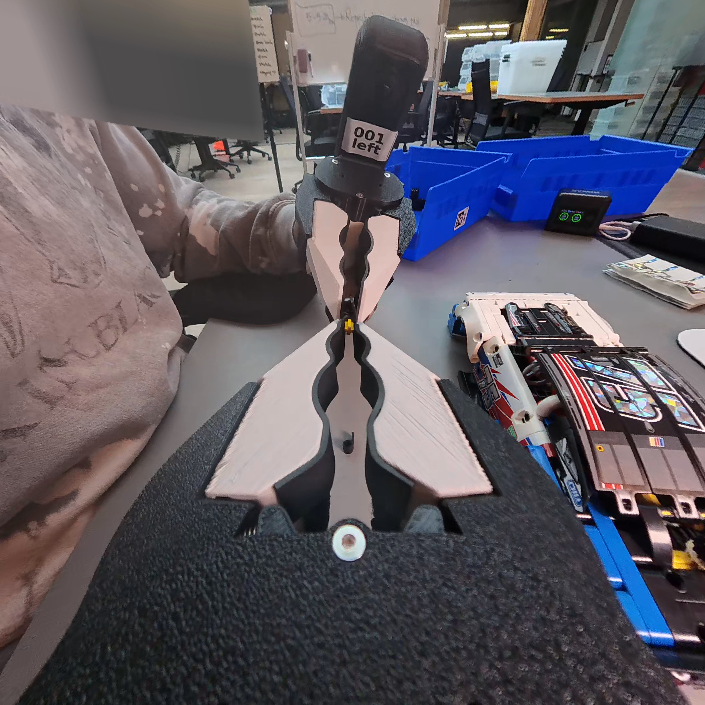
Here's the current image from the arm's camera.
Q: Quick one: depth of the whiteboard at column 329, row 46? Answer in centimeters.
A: 180.5
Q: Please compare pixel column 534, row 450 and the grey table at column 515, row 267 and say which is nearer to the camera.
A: pixel column 534, row 450
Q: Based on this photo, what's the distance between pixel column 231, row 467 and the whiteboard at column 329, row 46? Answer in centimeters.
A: 257.4
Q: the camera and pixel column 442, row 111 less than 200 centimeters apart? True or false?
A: False.
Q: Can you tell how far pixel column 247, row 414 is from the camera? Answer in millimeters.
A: 83
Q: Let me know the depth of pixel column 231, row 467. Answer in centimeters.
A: 6.8
